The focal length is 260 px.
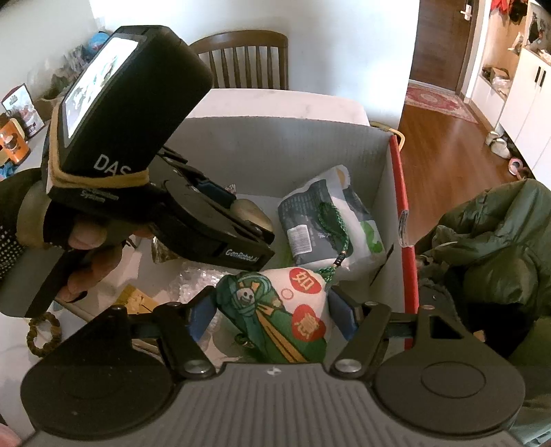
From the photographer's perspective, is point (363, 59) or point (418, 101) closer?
point (363, 59)

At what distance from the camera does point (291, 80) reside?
1.04 metres

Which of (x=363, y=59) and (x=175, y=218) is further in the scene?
(x=363, y=59)

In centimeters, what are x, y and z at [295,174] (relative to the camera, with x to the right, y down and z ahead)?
(2.3, -6.0, 26.4)

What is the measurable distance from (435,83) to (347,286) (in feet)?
9.35

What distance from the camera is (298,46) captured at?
89.4 centimetres

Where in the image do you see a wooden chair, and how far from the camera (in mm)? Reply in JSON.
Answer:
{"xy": [248, 62], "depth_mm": 940}

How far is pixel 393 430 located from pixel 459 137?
7.335 ft

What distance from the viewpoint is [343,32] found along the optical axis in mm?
795

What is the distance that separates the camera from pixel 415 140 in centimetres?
150.6

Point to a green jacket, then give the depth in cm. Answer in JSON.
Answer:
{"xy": [489, 241], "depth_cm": 36.9}

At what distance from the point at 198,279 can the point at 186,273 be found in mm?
15

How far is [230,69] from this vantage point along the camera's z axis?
3.199ft

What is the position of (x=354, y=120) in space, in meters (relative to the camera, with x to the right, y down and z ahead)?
(0.137, -0.192, 0.396)

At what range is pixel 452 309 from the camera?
383mm

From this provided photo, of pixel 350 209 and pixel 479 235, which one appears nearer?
pixel 350 209

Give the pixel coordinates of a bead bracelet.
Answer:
[43, 332]

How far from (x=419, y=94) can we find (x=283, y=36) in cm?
184.2

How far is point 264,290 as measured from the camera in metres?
0.12

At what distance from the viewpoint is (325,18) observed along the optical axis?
758 mm
